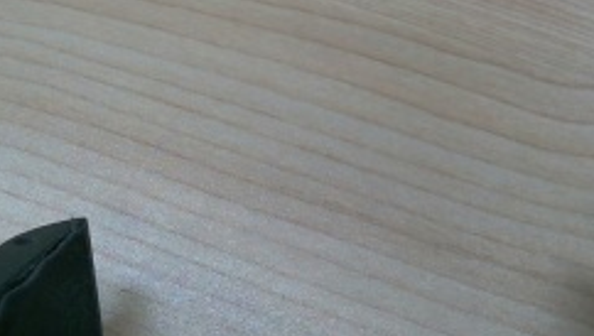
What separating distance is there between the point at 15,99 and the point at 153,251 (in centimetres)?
5.1

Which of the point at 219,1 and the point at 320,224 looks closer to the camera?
the point at 320,224

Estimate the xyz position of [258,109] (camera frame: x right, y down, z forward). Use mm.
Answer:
(-8, -13, 119)

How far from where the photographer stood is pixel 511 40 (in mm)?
128

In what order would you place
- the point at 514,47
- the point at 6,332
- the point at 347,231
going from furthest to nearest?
the point at 514,47 > the point at 347,231 > the point at 6,332

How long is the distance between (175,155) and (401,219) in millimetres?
49

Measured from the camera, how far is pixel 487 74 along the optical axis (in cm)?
12.3

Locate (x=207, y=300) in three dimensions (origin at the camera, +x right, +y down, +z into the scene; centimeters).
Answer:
(-1.6, 2.5, 9.8)

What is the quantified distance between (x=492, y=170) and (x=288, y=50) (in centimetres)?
5.4

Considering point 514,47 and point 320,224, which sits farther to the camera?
point 514,47

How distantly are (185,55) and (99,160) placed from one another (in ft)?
0.107

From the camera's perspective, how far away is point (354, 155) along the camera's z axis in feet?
0.370

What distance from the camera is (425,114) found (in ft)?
0.386

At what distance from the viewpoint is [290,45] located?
128 millimetres

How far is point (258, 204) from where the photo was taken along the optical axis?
108mm

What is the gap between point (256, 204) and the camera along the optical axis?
10.8cm

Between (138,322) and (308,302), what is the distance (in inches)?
1.22

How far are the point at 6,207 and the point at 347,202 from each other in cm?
6.9

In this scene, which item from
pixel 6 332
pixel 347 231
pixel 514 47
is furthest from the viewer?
pixel 514 47

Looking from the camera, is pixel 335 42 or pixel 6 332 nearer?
pixel 6 332

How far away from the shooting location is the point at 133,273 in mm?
101

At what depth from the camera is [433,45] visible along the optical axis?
0.128 m

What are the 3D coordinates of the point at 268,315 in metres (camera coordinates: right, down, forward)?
(-0.005, 0.027, 0.096)
